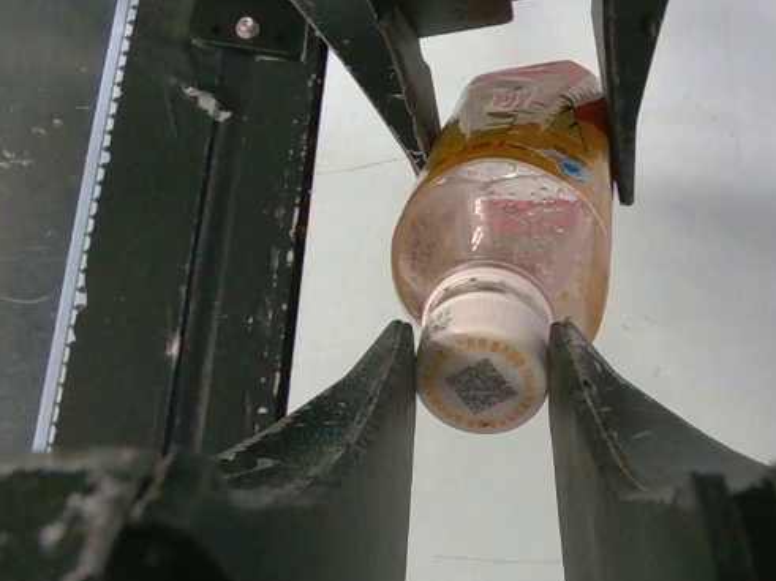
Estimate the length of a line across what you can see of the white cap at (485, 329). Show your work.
Real size ~ 3.6 cm
Opposite edges: (477, 431), (491, 267)
Size in the image = sqrt((491 - 477)**2 + (431 - 267)**2) = 165 px
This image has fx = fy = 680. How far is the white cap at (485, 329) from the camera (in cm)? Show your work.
Depth = focal length * real size / size in the image = 680 * 3.6 / 165 = 14.8 cm
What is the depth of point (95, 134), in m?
0.416
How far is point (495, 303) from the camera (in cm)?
14.3
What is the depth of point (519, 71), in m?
0.246
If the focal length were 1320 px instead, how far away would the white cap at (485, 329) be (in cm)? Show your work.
Depth = focal length * real size / size in the image = 1320 * 3.6 / 165 = 28.8 cm
